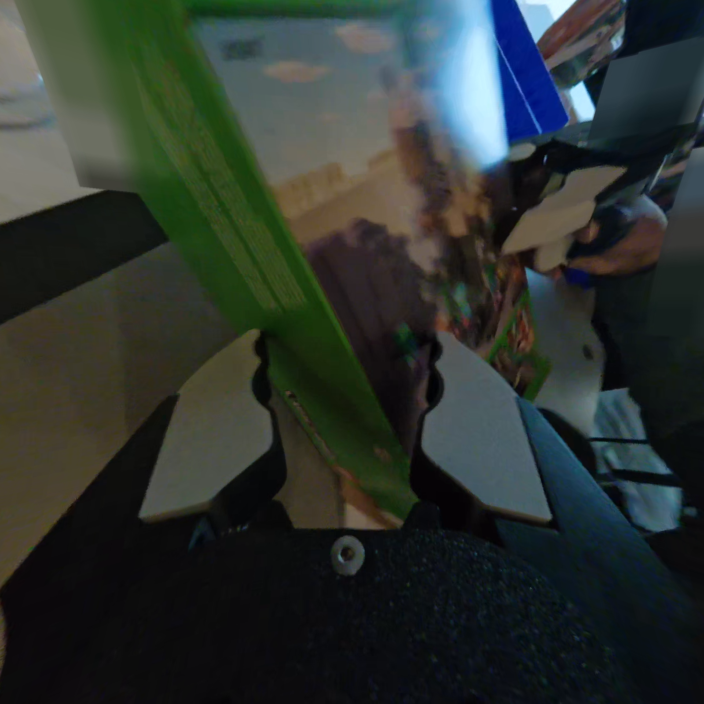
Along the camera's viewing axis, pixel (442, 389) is 0.092 m out.
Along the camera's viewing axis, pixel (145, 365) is 0.181 m out.
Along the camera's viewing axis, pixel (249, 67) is 0.071 m out.
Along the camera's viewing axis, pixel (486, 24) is 0.156 m out.
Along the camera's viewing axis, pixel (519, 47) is 0.554 m out.
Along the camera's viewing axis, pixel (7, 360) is 0.150 m out.
